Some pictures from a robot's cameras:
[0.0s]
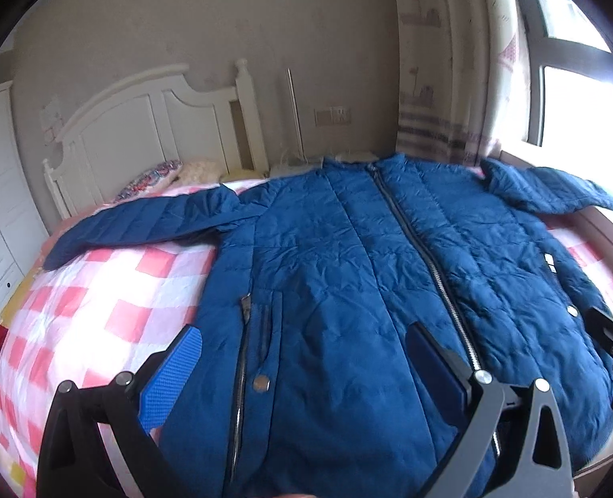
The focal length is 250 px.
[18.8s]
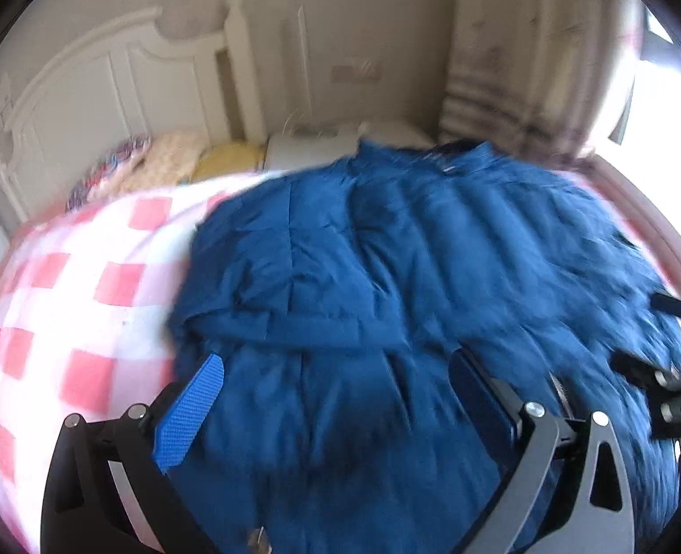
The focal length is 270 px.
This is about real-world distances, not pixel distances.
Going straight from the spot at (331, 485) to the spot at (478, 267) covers 16.0 cm.
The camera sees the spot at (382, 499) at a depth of 9.8 cm.
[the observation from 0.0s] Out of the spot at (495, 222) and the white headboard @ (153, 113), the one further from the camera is the white headboard @ (153, 113).
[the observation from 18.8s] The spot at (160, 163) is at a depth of 62.2 cm.
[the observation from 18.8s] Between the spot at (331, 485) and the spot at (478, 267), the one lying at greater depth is the spot at (478, 267).
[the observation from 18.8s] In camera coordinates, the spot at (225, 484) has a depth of 10.7 cm.
